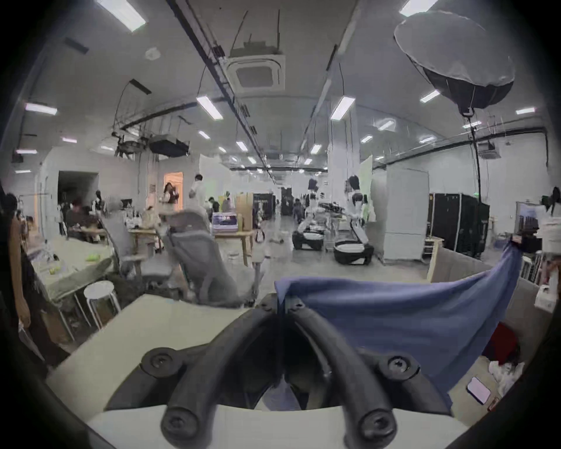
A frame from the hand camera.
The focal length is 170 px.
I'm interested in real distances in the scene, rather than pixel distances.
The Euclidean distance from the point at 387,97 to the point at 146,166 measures 984 centimeters.
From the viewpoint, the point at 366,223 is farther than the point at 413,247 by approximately 67 centimeters.
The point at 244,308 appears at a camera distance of 93 centimeters.
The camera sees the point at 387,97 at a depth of 399 centimeters.
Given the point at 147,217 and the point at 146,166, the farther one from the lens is the point at 146,166.
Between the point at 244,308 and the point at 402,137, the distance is 954 centimeters.
